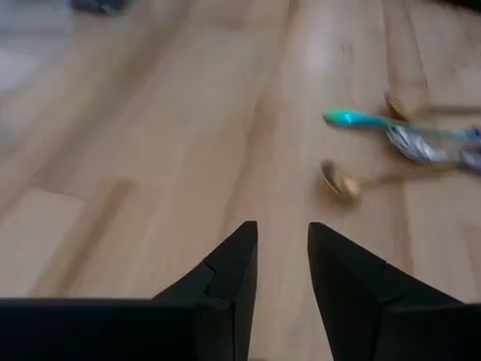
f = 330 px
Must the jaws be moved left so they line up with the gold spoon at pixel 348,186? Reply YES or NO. NO.
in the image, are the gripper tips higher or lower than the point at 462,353 Higher.
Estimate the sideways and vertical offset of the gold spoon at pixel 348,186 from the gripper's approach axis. Right: 59 millimeters and down: 31 millimeters.
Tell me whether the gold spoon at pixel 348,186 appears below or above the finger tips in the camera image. Above.
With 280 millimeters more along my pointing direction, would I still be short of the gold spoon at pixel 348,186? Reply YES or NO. NO.
